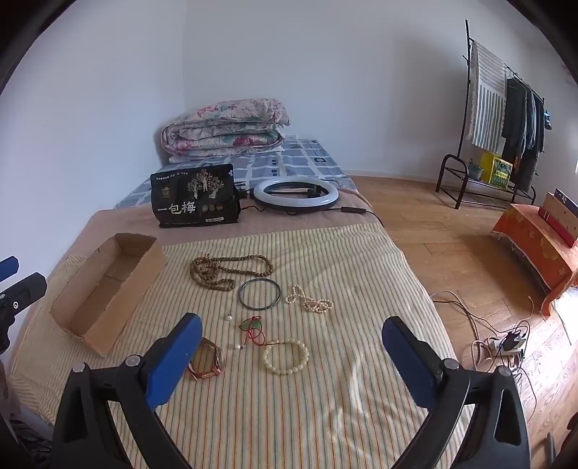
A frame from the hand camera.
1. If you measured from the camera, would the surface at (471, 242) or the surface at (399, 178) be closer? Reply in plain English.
Out of the surface at (471, 242) and the surface at (399, 178), closest to the camera is the surface at (471, 242).
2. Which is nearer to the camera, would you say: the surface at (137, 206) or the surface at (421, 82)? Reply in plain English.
Comparing the surface at (137, 206) with the surface at (421, 82), the nearer to the camera is the surface at (137, 206).
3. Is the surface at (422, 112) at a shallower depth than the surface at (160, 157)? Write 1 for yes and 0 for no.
0
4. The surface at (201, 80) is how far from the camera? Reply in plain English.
The camera is separated from the surface at (201, 80) by 1.200 m.
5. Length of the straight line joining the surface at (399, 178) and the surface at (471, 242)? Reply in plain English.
Between the surface at (399, 178) and the surface at (471, 242), the distance is 0.996 m.
